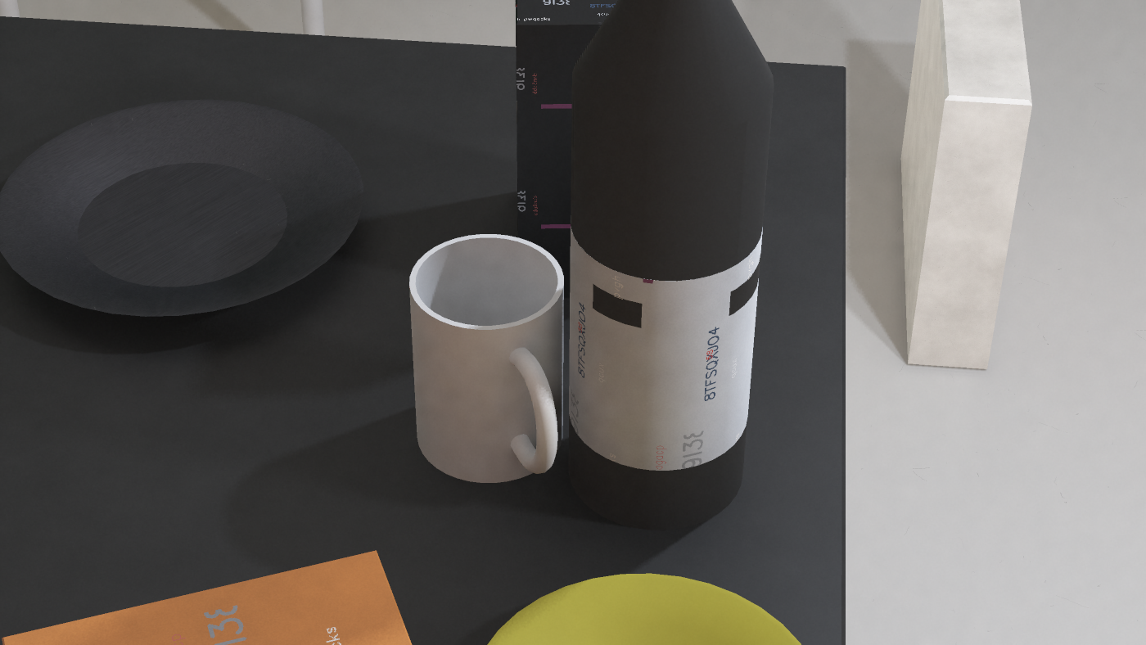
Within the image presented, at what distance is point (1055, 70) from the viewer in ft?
9.65

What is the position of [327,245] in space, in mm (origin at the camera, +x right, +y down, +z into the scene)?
(-137, -43, 1198)

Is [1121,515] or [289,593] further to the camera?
[1121,515]

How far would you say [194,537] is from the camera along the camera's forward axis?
104.5 centimetres

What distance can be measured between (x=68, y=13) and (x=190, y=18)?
0.570 ft

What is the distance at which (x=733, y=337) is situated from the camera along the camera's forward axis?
0.99 m

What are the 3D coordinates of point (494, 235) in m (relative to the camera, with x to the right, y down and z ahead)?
(-0.039, -0.043, 1.070)

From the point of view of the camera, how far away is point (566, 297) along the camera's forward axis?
1.19 m

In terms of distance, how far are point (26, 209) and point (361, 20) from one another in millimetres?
1835

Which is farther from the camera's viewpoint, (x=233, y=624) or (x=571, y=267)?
(x=571, y=267)

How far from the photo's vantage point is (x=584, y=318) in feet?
3.26

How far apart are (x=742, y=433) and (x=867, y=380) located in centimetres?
141.2

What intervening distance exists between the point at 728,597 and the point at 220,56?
1.874ft

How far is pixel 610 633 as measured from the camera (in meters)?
0.99

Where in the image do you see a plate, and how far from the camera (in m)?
[178,208], 1.246 m

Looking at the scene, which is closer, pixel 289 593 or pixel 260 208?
pixel 289 593

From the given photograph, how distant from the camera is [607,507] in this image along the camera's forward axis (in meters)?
1.05

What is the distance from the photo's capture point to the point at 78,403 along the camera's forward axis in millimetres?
1120
